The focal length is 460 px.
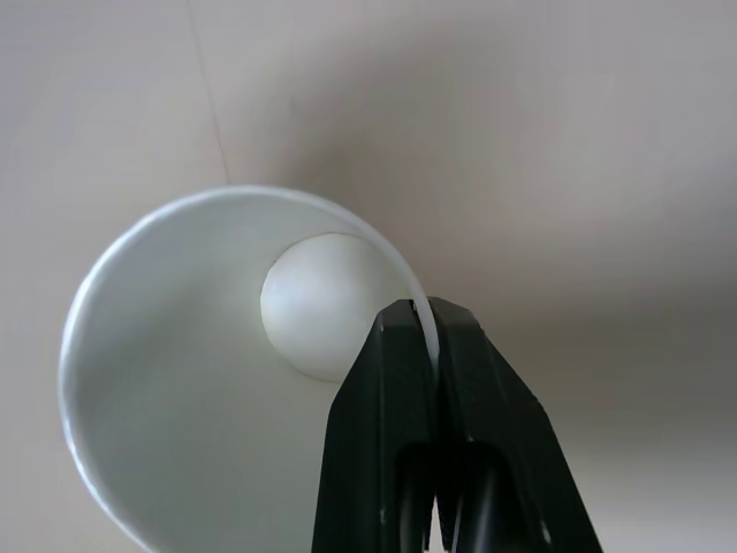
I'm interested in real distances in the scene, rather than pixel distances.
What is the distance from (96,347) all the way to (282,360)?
0.070 m

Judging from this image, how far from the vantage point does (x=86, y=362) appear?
0.077m

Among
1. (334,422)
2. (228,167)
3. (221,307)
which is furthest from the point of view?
(228,167)

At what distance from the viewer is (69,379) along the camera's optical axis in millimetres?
76

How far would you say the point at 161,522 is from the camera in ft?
0.250

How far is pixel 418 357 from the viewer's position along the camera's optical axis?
0.070 meters

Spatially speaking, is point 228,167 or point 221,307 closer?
point 221,307

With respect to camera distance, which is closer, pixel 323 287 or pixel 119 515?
pixel 119 515

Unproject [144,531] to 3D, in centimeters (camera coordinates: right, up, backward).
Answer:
(-3.7, -4.2, -7.3)

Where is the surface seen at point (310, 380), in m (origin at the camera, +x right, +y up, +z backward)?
(-0.018, -0.033, -0.144)

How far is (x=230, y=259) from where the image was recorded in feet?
0.374

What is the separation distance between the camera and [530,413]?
6.3cm

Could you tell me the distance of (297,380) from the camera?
0.464 feet

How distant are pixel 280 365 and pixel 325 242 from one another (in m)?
0.041

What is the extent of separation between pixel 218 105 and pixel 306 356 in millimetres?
168

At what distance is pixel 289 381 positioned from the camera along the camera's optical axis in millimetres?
139

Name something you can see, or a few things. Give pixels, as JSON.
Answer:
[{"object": "paper cup", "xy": [209, 381]}]
